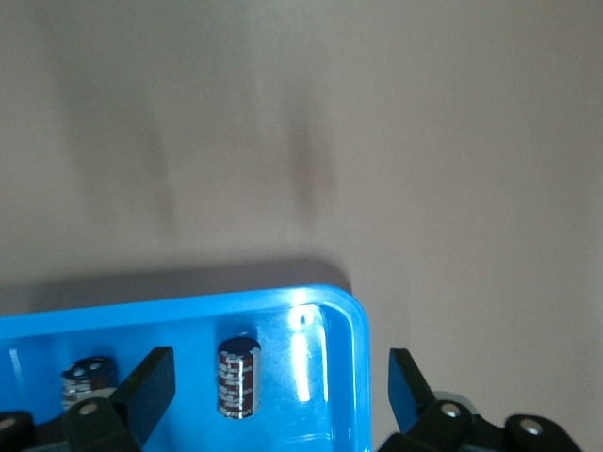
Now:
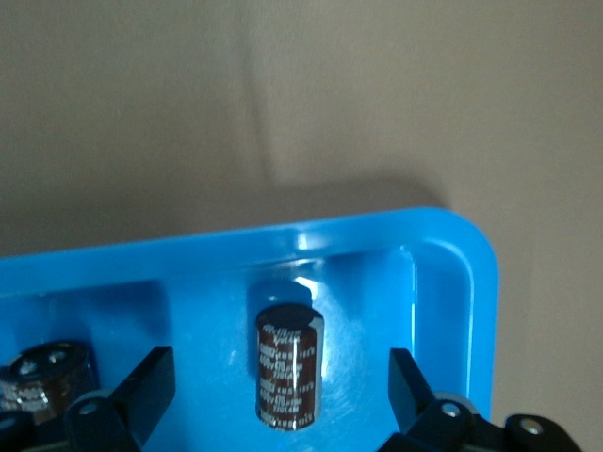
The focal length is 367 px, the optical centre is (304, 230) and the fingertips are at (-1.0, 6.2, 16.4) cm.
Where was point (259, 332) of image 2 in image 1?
[219, 356]
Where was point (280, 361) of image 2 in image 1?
[230, 373]
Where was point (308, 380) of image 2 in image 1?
[248, 387]
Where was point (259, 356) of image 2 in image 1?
[218, 370]
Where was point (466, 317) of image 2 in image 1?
[350, 357]
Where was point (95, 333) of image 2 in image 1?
[118, 353]
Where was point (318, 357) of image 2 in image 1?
[255, 372]
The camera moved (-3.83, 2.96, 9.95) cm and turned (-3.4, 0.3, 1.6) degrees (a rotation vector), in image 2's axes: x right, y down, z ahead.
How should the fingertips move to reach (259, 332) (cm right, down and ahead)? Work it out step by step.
Same point in image 1: (219, 356)
Lens distortion: small
With the camera's turn undone = (219, 356) rotated by (3.4, -0.3, -1.6) degrees = (222, 335)
Disparity in x = 222 - 259 = -37 px
Pixels from centre = 222 - 304 = -82 px
Depth = (focal length * move right - pixels from centre * move ahead) / disparity = (367 * (-3.83) - (-82) * 9.95) / (-37) = (-1405.61 - (-815.9)) / (-37) = -589.71 / (-37) = 15.9 cm
Right of the camera = (x - centre x) * depth / focal length = (259 - 304) * 15.9 / 367 = -1.9 cm
Down from the camera = (y - centre y) * depth / focal length = (332 - 230) * 15.9 / 367 = 4.4 cm
From the fingertips = (right, down, depth) - fingertips = (-1.9, 4.4, 15.9) - (-1.0, 6.2, 16.4) = (-0.9, -1.8, -0.5) cm
Between the fingers? maybe
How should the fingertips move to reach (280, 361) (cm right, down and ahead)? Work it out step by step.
Same point in image 1: (230, 373)
Lens distortion: small
With the camera's turn undone = (230, 373) rotated by (3.4, -0.3, -1.6) degrees = (233, 351)
Disparity in x = 233 - 280 = -47 px
Pixels from centre = 233 - 304 = -71 px
Depth = (focal length * move right - pixels from centre * move ahead) / disparity = (367 * (-3.83) - (-71) * 9.95) / (-47) = (-1405.61 - (-706.45)) / (-47) = -699.16 / (-47) = 14.9 cm
Right of the camera = (x - centre x) * depth / focal length = (280 - 304) * 14.9 / 367 = -1.0 cm
Down from the camera = (y - centre y) * depth / focal length = (361 - 230) * 14.9 / 367 = 5.3 cm
From the fingertips = (right, down, depth) - fingertips = (-1.0, 5.3, 14.9) - (-1.0, 6.2, 16.4) = (0.0, -0.9, -1.5) cm
Between the fingers? yes
